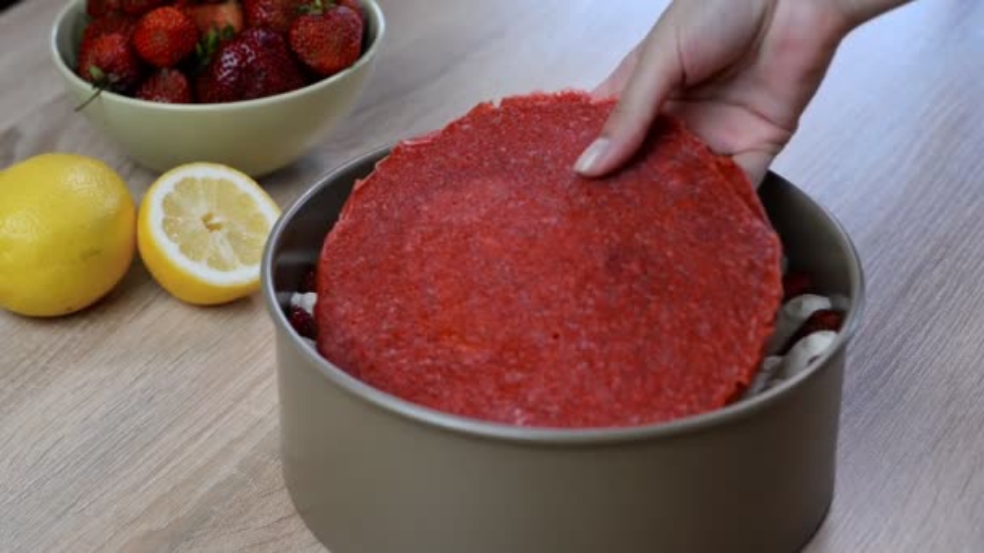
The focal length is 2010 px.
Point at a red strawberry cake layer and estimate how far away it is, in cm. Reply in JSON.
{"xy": [549, 274], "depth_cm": 70.6}
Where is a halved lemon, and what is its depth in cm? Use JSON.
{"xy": [204, 232], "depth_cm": 86.3}
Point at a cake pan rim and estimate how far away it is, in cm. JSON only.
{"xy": [547, 432], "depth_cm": 64.4}
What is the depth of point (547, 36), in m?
1.084
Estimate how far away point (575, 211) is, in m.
0.726
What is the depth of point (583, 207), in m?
0.727
